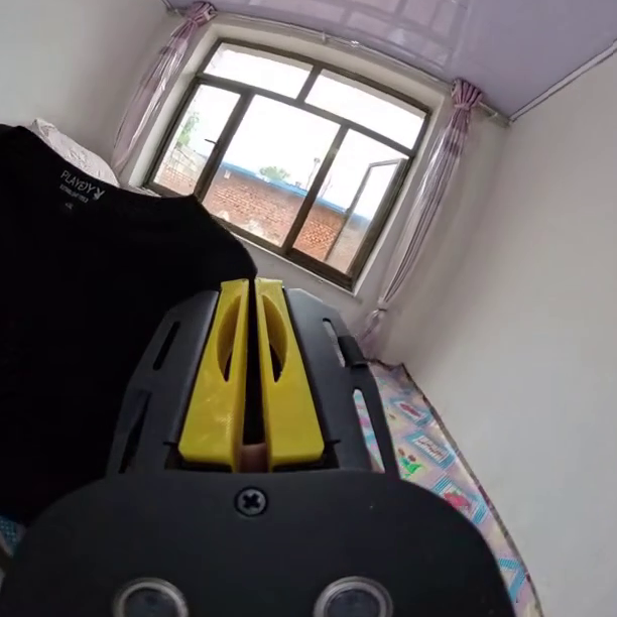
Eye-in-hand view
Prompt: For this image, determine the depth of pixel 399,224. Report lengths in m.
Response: 2.18 metres

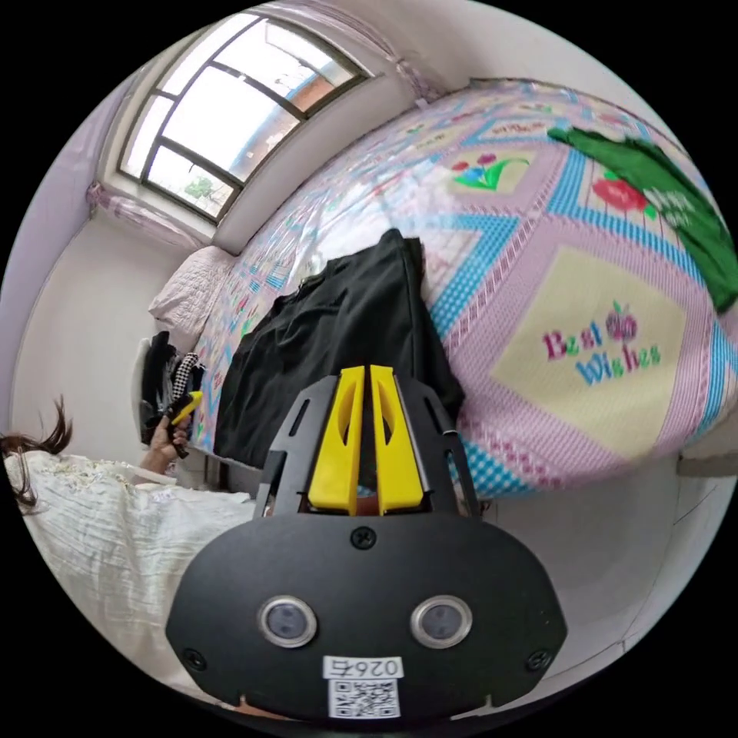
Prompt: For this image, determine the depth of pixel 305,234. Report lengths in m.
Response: 0.68 metres

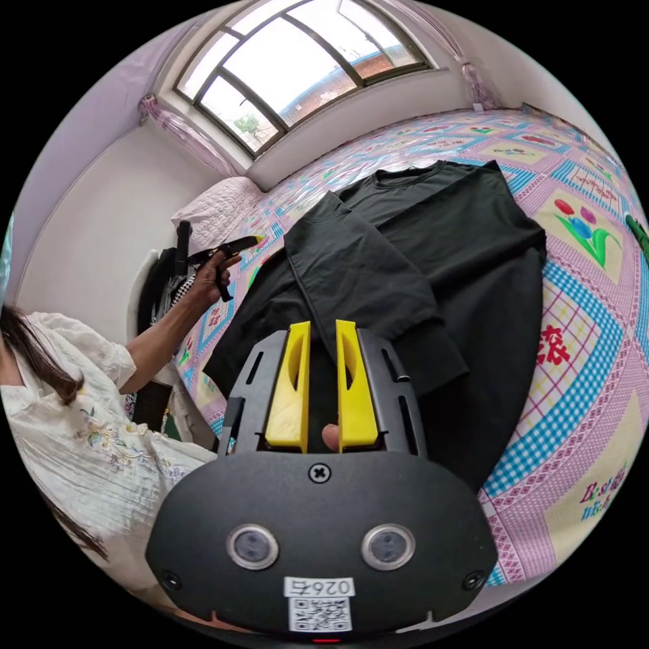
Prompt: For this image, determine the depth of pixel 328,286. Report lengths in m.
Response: 0.32 metres

